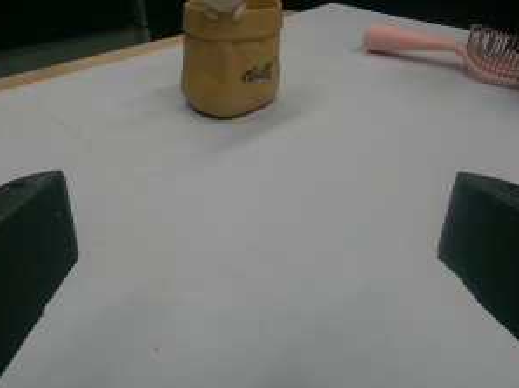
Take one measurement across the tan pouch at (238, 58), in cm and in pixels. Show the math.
Physical span: about 7.4 cm
Edge pixels: (183, 58), (277, 58)
Span in pixels = 277 - 183 = 94 px
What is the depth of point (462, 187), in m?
0.09
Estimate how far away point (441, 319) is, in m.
0.16
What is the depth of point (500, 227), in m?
0.08
